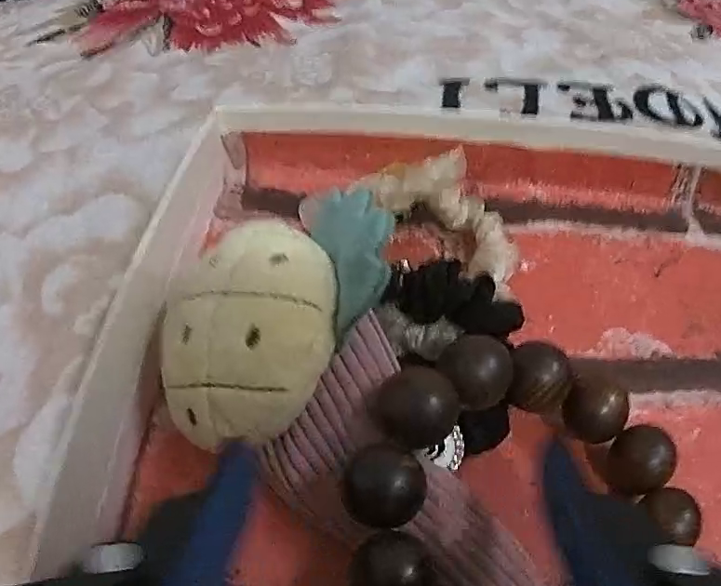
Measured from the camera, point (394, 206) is 0.186 m away.
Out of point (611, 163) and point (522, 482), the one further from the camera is point (611, 163).
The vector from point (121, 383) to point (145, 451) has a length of 0.022 m.
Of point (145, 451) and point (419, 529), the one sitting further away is point (145, 451).
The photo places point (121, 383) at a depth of 0.145 m.
